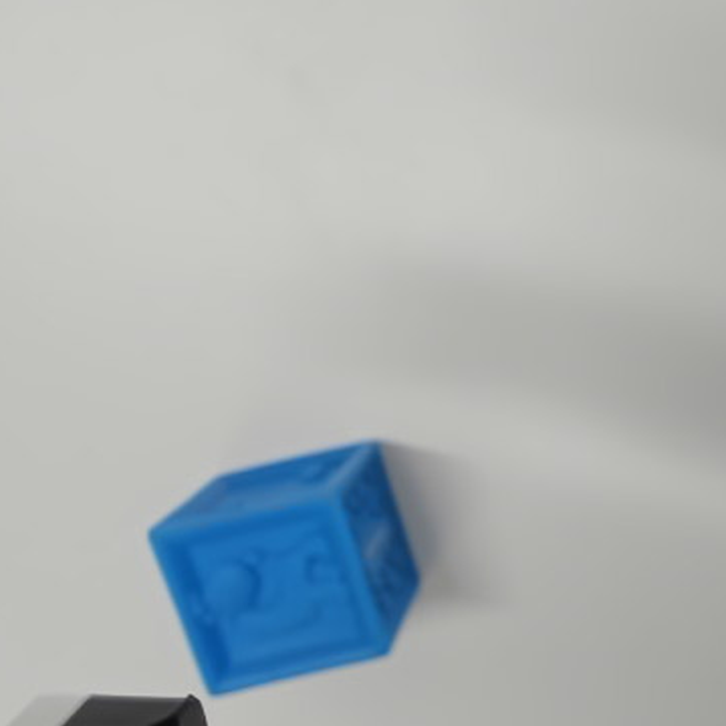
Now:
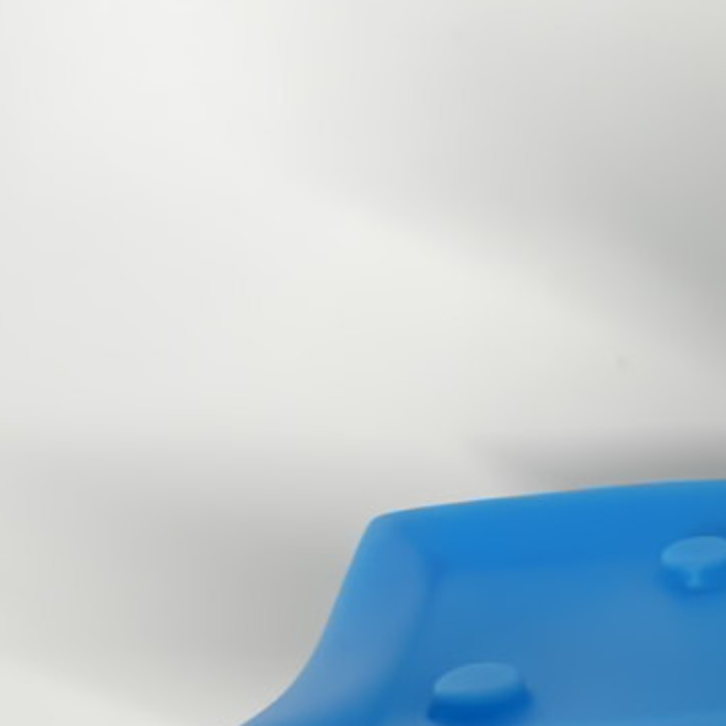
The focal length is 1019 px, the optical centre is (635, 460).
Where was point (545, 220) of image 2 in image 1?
[249, 371]
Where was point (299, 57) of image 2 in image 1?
[133, 321]
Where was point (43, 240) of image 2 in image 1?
[37, 410]
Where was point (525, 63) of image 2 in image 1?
[226, 310]
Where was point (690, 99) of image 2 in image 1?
[298, 314]
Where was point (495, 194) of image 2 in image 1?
[225, 363]
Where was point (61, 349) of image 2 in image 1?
[52, 455]
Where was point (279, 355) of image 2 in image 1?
[146, 444]
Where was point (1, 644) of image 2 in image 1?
[43, 593]
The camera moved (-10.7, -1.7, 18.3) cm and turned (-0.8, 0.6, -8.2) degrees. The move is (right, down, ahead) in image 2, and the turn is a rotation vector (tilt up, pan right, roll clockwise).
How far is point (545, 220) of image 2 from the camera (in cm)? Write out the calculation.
Match in image 1: (249, 371)
Lens distortion: small
Without the rotation = (249, 371) rotated by (0.8, -0.6, 8.2) degrees = (254, 301)
Parallax in x = 254 - 545 = -291 px
Pixels from centre = 254 - 635 = -381 px
Depth = (focal length × move right - pixels from centre × move ahead) / parallax = (1019 × (-10.7) - (-381) × 18.3) / (-291) = (-10903.3 - (-6972.3)) / (-291) = -3931 / (-291) = 13.5 cm
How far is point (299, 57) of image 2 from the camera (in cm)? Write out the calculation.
Match in image 1: (133, 321)
Lens distortion: small
Without the rotation = (133, 321) rotated by (0.8, -0.6, 8.2) degrees = (145, 234)
Parallax in y = 234 - 57 = 177 px
Pixels from centre = 234 - 460 = -226 px
Depth = (focal length × move down - pixels from centre × move ahead) / parallax = (1019 × (-1.7) - (-226) × 18.3) / 177 = (-1732.3 - (-4135.8)) / 177 = 2403.5 / 177 = 13.6 cm
